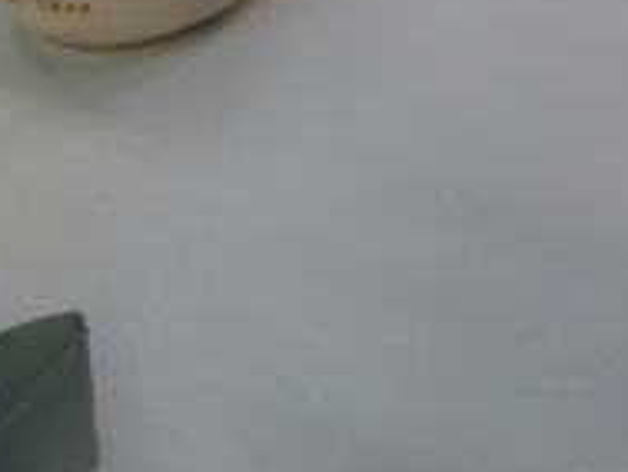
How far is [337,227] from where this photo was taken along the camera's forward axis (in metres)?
0.176

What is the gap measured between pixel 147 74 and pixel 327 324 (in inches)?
4.37

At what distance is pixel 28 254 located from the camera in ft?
0.606

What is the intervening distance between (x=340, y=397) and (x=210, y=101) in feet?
0.345

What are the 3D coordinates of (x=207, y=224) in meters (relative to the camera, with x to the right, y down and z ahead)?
(-0.026, -0.003, 0.182)

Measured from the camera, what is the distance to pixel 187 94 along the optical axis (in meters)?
0.218

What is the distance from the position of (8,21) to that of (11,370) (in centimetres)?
21.2

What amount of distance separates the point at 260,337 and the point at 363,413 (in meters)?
0.030

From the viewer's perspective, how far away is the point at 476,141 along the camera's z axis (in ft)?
0.615

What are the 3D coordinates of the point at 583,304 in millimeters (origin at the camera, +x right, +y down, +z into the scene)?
(58, 15, 151)

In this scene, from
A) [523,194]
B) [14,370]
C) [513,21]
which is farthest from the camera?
[513,21]

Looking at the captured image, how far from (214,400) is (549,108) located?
4.54 inches

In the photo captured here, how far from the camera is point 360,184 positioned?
18.4cm

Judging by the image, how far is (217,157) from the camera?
19.8 cm

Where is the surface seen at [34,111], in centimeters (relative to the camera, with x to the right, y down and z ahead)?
(-8.4, -3.7, 22.3)

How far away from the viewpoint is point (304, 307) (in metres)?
0.162

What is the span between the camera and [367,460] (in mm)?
136

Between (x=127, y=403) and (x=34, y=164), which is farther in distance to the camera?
(x=34, y=164)

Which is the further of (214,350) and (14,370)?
(214,350)

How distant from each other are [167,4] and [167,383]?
12.1cm

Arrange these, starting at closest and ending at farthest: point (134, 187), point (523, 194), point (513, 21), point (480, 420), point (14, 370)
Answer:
point (14, 370) → point (480, 420) → point (523, 194) → point (134, 187) → point (513, 21)

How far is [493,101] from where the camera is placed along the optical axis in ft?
0.645
